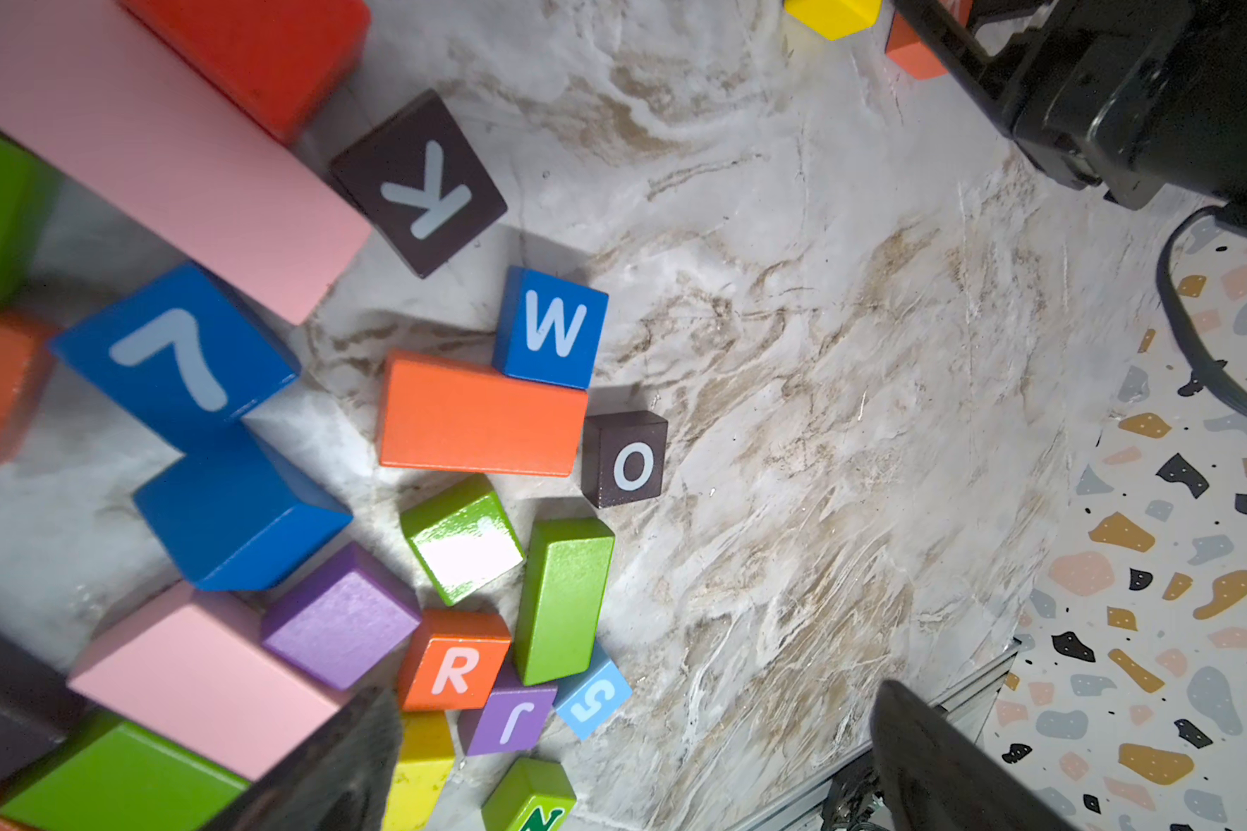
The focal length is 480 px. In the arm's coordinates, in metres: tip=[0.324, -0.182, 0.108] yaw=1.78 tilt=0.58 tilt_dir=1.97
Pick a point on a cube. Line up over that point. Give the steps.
Cube: pixel (457, 526)
Where the gripper would land: (505, 526)
Error right in the picture ~ -0.014 m
Error up in the picture ~ 0.005 m
Picture right, in the arm's axes = (cos(yaw), sin(yaw)) = (cos(1.78), sin(1.78)) = (-0.208, 0.978)
Picture up, in the arm's axes = (-sin(yaw), cos(yaw)) = (-0.978, -0.208)
Move = error right * picture right + error up * picture up = -0.014 * (-0.208, 0.978) + 0.005 * (-0.978, -0.208) = (-0.002, -0.015) m
New position = tip + move = (0.324, -0.182) + (-0.002, -0.015) = (0.322, -0.197) m
Length of the move = sqrt((-0.002)**2 + (-0.015)**2) = 0.015 m
Already lined up (within 0.02 m)? 0.015 < 0.02, so yes
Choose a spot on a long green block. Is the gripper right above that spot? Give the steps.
Long green block: pixel (570, 544)
Where the gripper would land: (505, 526)
Error right in the picture ~ 0.022 m
Error up in the picture ~ -0.015 m
Picture right, in the arm's axes = (cos(yaw), sin(yaw)) = (cos(1.78), sin(1.78)) = (-0.208, 0.978)
Picture up, in the arm's axes = (-sin(yaw), cos(yaw)) = (-0.978, -0.208)
Move = error right * picture right + error up * picture up = 0.022 * (-0.208, 0.978) + (-0.015) * (-0.978, -0.208) = (0.010, 0.025) m
New position = tip + move = (0.324, -0.182) + (0.010, 0.025) = (0.334, -0.157) m
Length of the move = sqrt(0.010**2 + 0.025**2) = 0.027 m
Lined up (within 0.02 m)? 0.027 >= 0.02, so no
